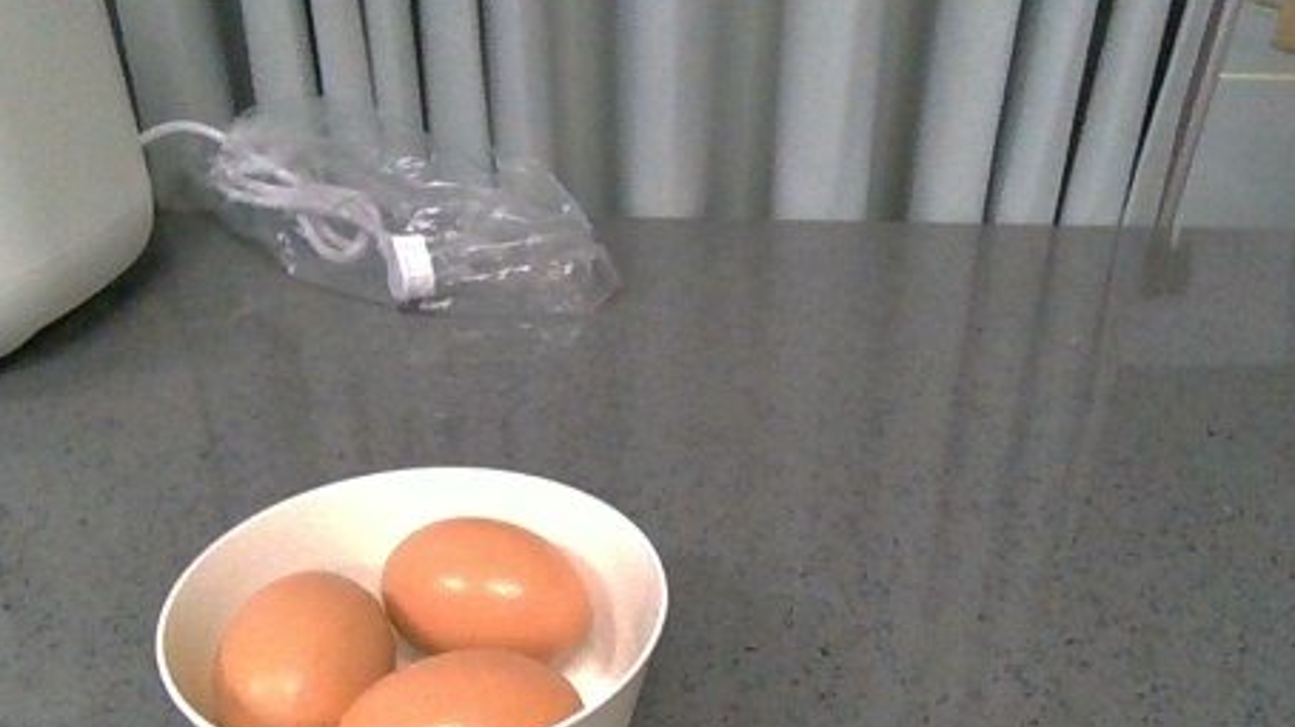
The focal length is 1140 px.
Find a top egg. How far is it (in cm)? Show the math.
Location: (469, 583)
Edges: (384, 578), (585, 596)
Span in the image = sqrt((585 - 384)^2 + (596 - 578)^2) = 202 px
Physical span ≈ 5.4 cm
Distance from the camera = focal length * physical span / span in the image = 1140 * 5.4 / 202 = 30.5 cm
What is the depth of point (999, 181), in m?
0.69
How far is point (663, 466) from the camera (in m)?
0.43
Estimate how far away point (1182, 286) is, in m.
0.59
